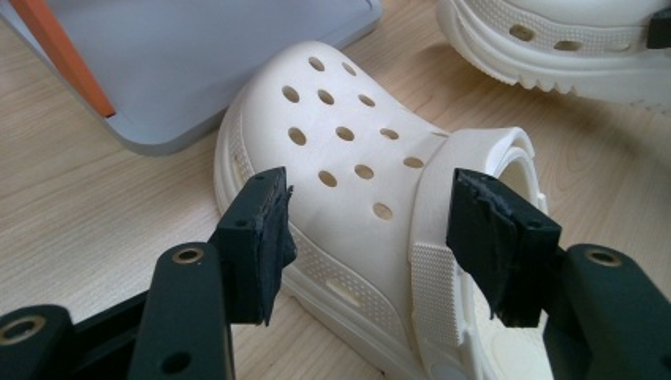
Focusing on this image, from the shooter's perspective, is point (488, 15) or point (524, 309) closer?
point (524, 309)

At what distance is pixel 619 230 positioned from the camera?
0.288 metres

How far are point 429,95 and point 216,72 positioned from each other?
170 mm

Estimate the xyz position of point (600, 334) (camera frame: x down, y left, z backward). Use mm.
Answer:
(22, -41, -53)

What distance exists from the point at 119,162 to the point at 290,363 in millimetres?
141

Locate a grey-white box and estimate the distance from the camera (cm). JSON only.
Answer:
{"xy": [197, 64], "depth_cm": 22.1}

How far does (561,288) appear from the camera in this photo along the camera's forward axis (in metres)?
0.069

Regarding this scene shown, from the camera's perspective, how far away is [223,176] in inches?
6.78

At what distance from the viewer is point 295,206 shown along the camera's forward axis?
0.150m

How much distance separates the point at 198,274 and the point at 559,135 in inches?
13.97

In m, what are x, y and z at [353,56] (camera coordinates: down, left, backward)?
(-0.110, -0.015, -0.282)

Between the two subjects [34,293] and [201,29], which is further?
[201,29]

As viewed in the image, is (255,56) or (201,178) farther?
(255,56)

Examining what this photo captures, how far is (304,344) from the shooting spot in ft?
0.575

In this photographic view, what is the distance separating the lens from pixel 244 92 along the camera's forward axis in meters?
0.175

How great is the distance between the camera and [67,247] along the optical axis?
16.2 centimetres

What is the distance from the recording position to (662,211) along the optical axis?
1.044ft

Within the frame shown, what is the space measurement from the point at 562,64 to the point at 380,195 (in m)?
0.207
